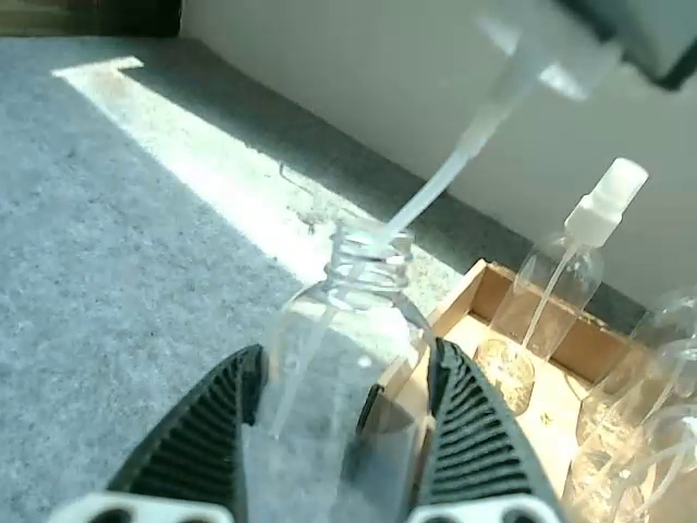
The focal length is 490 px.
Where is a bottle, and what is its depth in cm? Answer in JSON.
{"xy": [560, 271], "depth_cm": 27.3}
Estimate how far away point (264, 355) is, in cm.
12.2
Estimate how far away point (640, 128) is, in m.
0.390
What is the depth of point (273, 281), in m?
0.331
